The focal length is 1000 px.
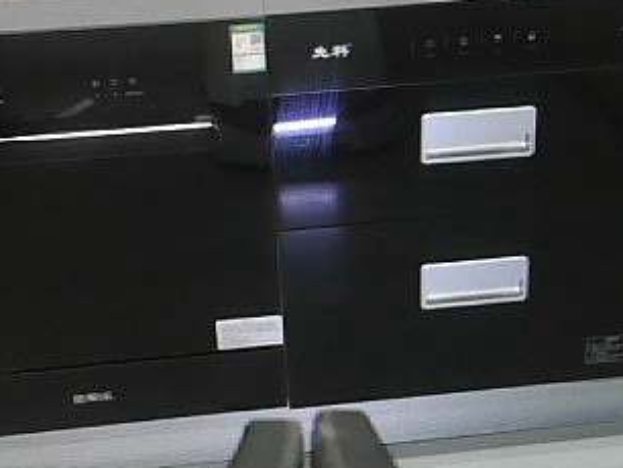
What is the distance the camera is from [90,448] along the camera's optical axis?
62.16 inches

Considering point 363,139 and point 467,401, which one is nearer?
point 363,139

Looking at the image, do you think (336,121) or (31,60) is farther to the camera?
(336,121)

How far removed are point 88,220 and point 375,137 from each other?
416 millimetres

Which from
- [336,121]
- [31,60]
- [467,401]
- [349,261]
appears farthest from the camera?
[467,401]

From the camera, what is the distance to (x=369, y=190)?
1.441 m

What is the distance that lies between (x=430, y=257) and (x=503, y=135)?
210 millimetres

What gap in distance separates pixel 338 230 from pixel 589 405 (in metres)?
0.537

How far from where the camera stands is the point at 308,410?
158.5cm

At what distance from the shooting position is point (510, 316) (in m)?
1.559

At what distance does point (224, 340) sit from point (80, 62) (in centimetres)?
46.6

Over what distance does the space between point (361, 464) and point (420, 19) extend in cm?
128.7

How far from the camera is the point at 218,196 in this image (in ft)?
4.636

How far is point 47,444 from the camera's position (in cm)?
155.8

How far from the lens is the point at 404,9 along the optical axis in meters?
1.336

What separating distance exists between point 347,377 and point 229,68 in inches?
20.74

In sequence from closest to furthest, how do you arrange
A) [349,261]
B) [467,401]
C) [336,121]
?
[336,121], [349,261], [467,401]

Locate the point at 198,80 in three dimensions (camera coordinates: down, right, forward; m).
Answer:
(-0.205, -0.150, 1.343)

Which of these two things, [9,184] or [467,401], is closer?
[9,184]

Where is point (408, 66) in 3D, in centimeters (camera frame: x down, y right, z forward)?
(-22.8, 13.1, 137.1)

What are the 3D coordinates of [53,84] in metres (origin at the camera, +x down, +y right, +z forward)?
(-0.196, -0.337, 1.320)

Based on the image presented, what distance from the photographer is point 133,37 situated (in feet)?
4.291

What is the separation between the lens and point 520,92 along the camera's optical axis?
55.34 inches
